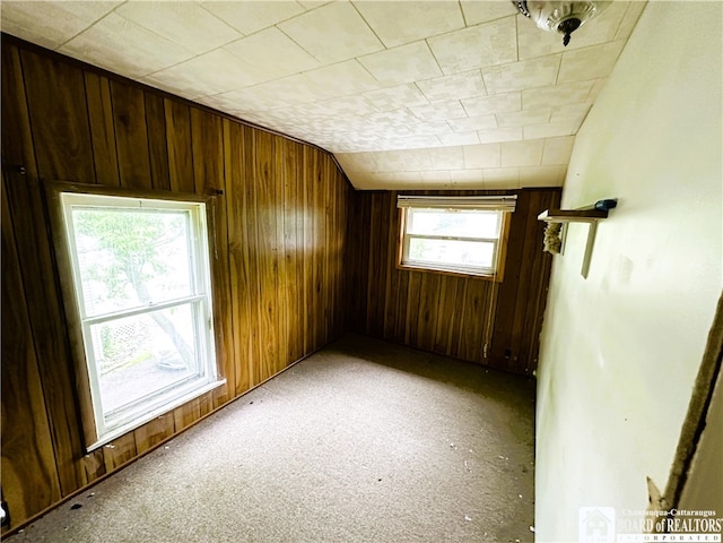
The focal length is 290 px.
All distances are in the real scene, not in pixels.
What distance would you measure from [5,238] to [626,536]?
230 centimetres

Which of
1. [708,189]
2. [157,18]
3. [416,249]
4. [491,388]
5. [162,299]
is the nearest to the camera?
[708,189]

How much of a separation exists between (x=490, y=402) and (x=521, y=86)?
97.9 inches

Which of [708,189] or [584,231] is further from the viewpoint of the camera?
[584,231]

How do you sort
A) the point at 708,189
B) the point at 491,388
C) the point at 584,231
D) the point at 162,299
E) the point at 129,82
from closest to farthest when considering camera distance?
the point at 708,189 < the point at 584,231 < the point at 129,82 < the point at 162,299 < the point at 491,388

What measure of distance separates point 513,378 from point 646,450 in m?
2.89

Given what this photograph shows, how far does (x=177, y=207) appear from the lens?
1.93 meters

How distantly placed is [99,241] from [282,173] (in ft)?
4.71

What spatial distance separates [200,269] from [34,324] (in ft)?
2.86

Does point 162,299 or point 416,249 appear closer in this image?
point 162,299

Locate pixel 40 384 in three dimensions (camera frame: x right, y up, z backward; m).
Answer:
(-1.58, -0.55, -1.42)

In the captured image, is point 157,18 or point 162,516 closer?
point 157,18

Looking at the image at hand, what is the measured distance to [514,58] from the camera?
1.23 meters

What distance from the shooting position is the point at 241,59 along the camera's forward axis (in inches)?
52.4

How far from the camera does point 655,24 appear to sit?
0.83 metres

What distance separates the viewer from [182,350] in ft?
7.14

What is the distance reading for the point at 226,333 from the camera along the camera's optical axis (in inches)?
91.9

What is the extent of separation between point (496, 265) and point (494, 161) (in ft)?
3.65

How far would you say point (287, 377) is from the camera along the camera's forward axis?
114 inches

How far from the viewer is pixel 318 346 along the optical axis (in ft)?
11.6

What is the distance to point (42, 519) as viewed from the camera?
1469mm

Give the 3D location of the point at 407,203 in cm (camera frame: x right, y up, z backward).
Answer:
(54, 81, -343)

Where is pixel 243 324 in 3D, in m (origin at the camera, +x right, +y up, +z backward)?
(-1.01, -0.45, -2.47)
